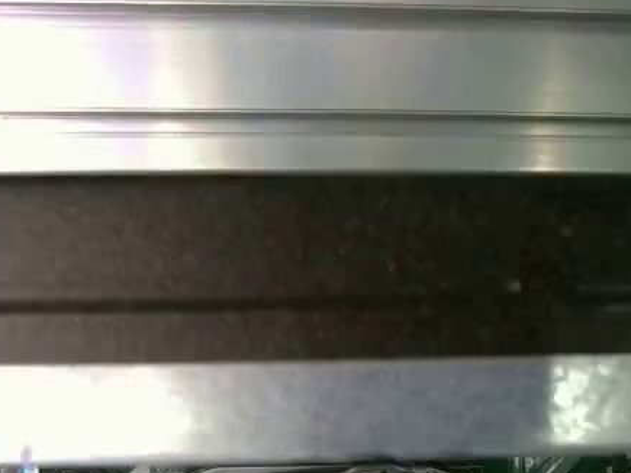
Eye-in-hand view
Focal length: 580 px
Give an estimate of the distance between pixel column 205, row 144 and pixel column 106, row 18. Use inches. 2.3 inches.
Estimate how far from the lens pixel column 353, row 63 is. Use inches. 8.7 inches.
how far away is pixel column 184, row 129 from the camera in this shot
Use inches. 8.8 inches.
What's the range from the camera to pixel column 86, row 21? Use inches. 8.8 inches.
How far does pixel column 630, row 39 lie from the point of view of this shot? Use inches. 8.4 inches.
